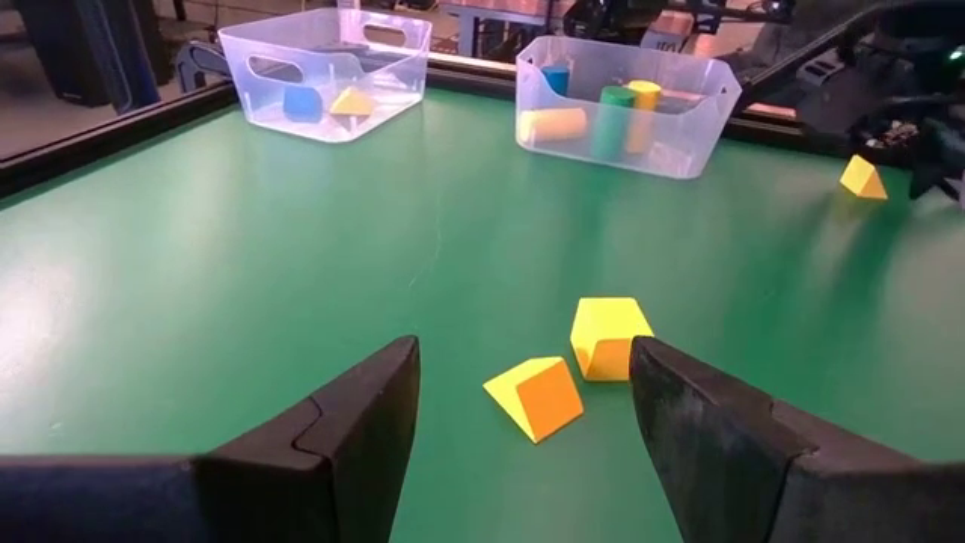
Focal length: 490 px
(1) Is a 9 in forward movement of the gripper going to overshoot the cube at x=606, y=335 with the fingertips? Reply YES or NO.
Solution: YES
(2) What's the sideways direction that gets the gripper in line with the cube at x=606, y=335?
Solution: right
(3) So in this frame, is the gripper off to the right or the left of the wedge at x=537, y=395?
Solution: left
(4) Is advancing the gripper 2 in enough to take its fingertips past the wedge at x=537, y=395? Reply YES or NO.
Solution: NO
